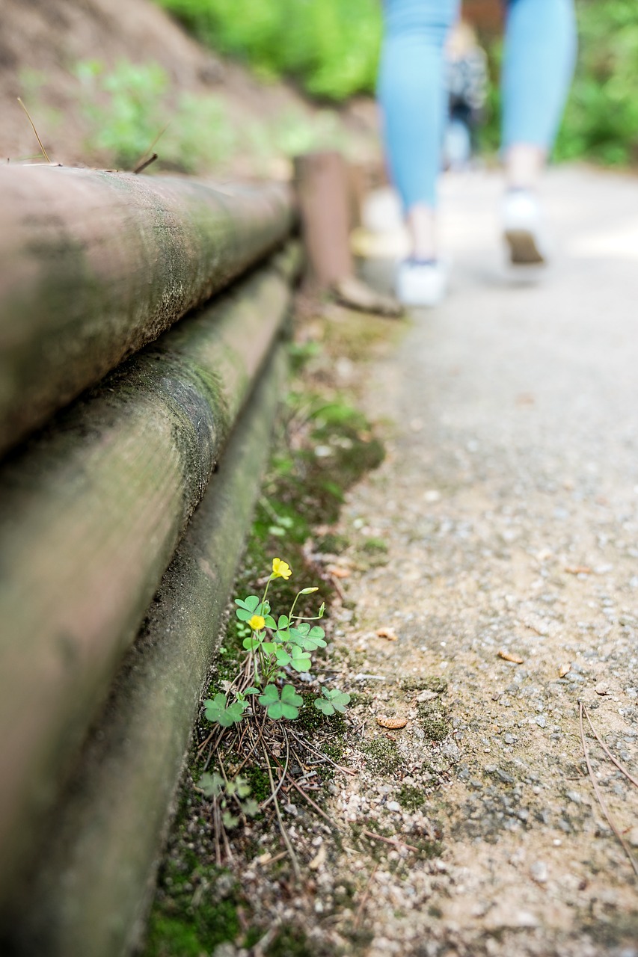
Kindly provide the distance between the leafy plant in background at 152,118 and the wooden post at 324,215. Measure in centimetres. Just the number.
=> 39
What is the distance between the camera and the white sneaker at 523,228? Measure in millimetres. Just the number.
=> 1692
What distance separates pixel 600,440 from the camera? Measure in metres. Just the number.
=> 1.22
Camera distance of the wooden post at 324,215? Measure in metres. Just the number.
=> 1.79
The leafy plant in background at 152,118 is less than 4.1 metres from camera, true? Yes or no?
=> yes
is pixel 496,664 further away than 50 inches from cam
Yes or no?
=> no
